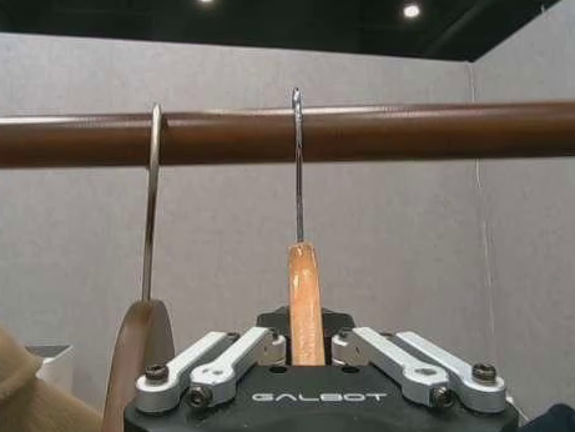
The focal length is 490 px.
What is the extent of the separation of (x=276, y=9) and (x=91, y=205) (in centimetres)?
392.9

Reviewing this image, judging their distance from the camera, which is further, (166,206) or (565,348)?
(166,206)

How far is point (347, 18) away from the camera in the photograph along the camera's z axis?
517.9 cm

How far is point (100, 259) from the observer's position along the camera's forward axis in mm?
1803

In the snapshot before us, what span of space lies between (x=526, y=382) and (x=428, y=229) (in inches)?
26.18

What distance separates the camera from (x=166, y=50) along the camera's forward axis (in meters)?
1.91

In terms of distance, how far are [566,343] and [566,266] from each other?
245mm

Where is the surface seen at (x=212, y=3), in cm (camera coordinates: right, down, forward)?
(-76.7, -218.3, 495.1)

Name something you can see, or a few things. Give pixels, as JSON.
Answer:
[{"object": "light wooden hanger", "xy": [304, 302]}, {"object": "horizontal rod", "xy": [386, 132]}]

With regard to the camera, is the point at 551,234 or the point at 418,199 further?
the point at 418,199

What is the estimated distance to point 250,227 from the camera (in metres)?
1.91

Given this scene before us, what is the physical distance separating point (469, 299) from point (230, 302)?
98.9 cm

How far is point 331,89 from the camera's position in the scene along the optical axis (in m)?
2.02

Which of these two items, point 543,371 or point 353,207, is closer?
point 543,371

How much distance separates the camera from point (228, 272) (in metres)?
1.88

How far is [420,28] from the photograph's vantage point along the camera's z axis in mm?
5255

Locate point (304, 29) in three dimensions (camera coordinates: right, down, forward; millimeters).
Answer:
(180, -1927, 5012)

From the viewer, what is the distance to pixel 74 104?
1.83 metres
